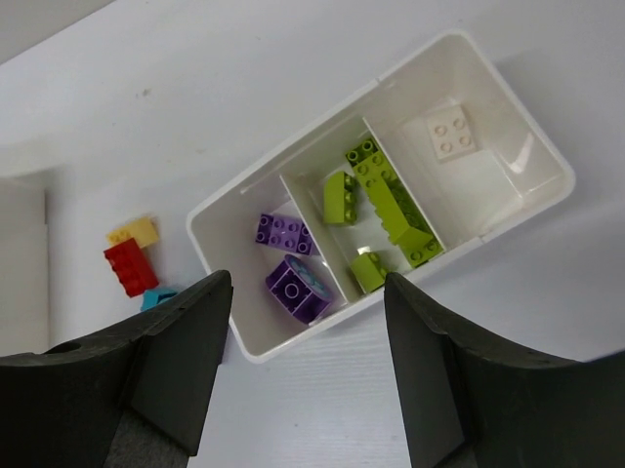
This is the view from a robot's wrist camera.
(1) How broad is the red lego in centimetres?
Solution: 3.7 centimeters
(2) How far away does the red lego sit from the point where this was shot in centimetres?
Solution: 43.5 centimeters
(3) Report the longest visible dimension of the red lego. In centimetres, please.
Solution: 6.0 centimeters
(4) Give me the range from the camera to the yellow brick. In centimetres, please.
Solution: 44.9 centimeters
